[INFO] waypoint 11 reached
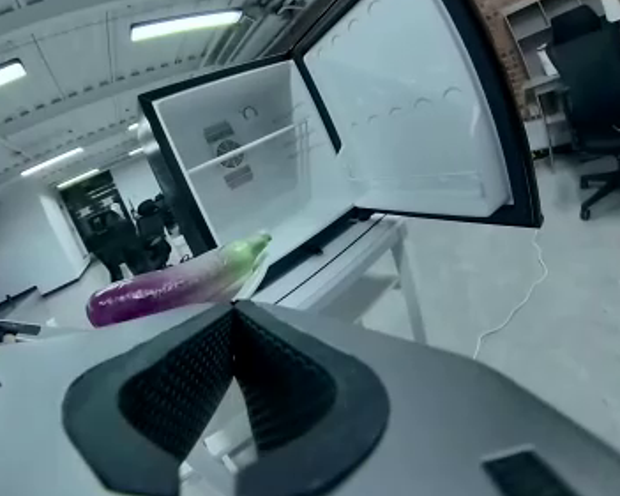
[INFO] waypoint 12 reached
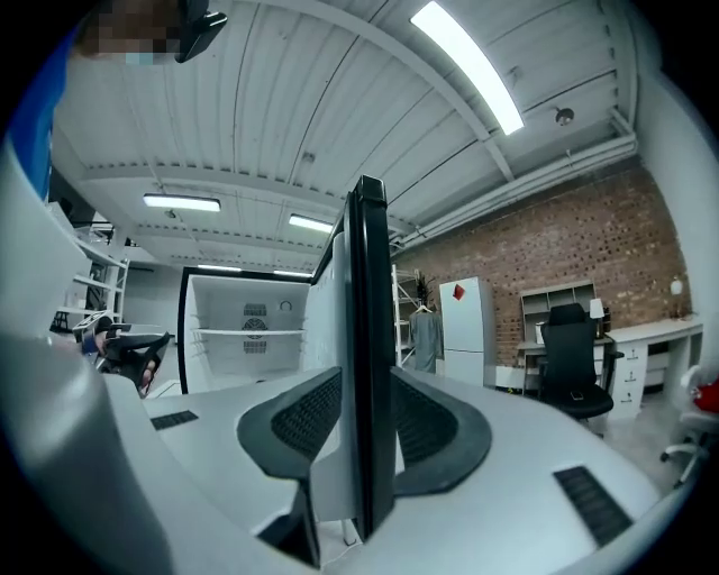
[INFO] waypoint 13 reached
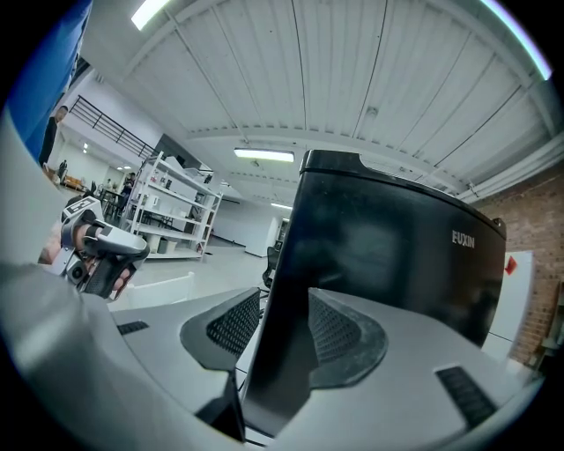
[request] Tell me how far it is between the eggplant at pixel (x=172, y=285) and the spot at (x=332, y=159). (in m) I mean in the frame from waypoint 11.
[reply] Approximately 0.58 meters.
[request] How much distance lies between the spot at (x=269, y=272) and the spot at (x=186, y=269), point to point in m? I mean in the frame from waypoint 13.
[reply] Approximately 2.09 meters.
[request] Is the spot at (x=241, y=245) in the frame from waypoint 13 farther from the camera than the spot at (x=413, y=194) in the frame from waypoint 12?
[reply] Yep.
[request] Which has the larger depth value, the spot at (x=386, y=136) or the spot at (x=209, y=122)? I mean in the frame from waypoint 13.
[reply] The spot at (x=209, y=122).
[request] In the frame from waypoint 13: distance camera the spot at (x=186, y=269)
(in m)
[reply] Approximately 2.66 meters.
